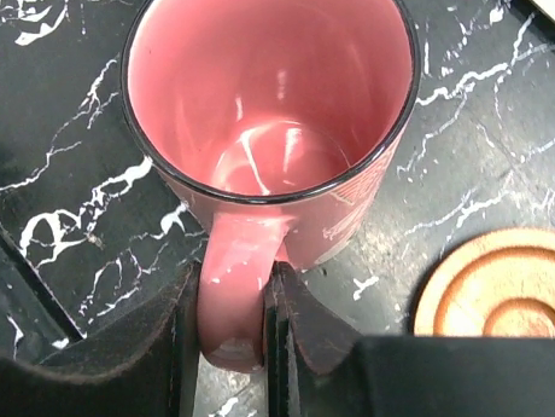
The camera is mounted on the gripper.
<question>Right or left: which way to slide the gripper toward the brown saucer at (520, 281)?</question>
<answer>right</answer>
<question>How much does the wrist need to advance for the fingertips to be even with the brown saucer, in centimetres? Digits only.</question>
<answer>3.8</answer>
